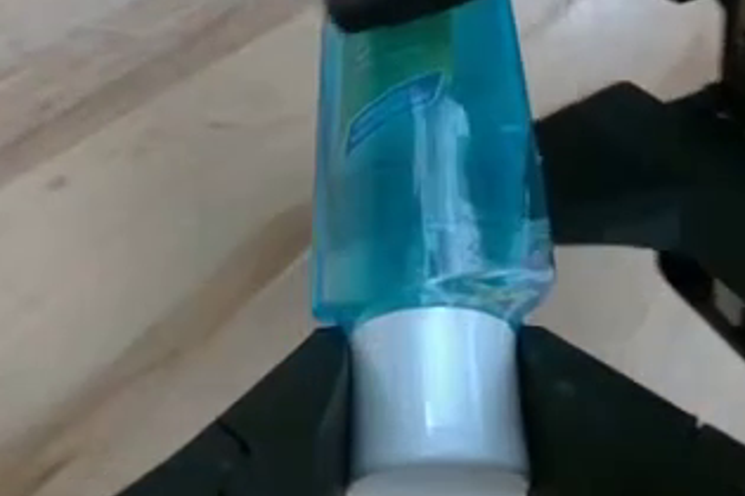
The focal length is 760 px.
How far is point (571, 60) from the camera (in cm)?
26.7
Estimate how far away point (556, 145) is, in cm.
15.4
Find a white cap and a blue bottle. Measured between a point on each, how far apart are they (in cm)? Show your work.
White cap: at (441, 457), depth ≈ 8.5 cm
Blue bottle: at (431, 223), depth ≈ 10.2 cm
Offset in the image plane ≈ 2.6 cm
Depth offset = 10.2 - 8.5 = 1.7 cm
Distance = √(offset in the image plane² + depth offset²) = √(2.6² + 1.7²) = 3.1 cm
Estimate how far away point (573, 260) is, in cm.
23.7
